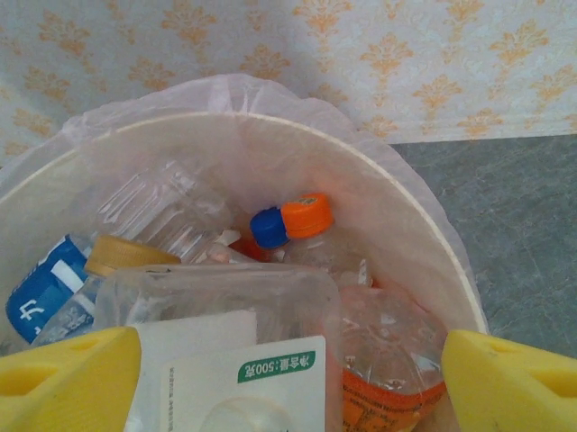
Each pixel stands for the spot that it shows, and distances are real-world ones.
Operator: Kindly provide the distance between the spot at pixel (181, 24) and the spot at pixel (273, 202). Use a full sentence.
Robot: The actual distance between the spot at pixel (181, 24) and the spot at pixel (273, 202) is close to 25.1 cm.
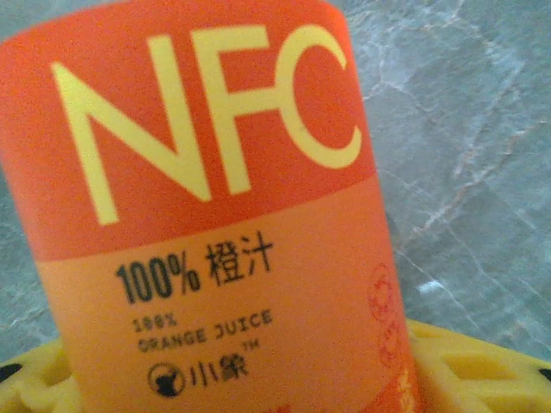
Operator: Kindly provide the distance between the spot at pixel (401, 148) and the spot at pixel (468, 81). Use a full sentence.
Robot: The actual distance between the spot at pixel (401, 148) and the spot at pixel (468, 81) is close to 2.6 cm.
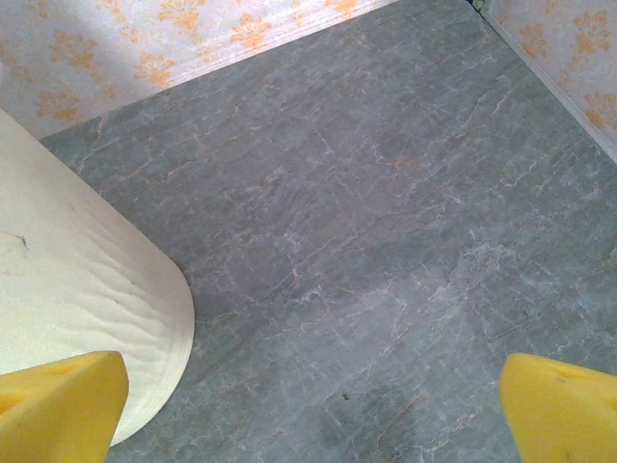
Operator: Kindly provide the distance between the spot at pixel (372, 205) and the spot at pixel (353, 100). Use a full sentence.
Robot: The actual distance between the spot at pixel (372, 205) and the spot at pixel (353, 100) is close to 15.7 cm.
